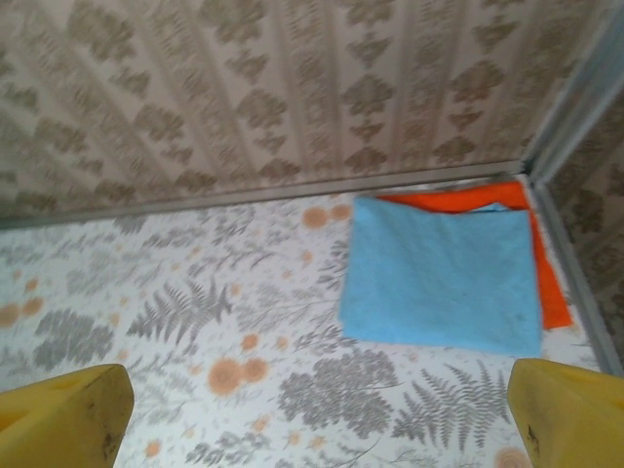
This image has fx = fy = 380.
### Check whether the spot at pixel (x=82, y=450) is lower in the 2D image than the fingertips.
Yes

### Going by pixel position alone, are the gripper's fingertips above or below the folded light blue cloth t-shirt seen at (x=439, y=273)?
Below

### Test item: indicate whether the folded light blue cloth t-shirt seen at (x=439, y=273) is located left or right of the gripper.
Right

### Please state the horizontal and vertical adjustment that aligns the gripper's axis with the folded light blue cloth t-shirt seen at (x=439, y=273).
16.7 centimetres to the right and 19.0 centimetres down

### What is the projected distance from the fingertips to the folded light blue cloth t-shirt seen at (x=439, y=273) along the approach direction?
Around 36.4 centimetres

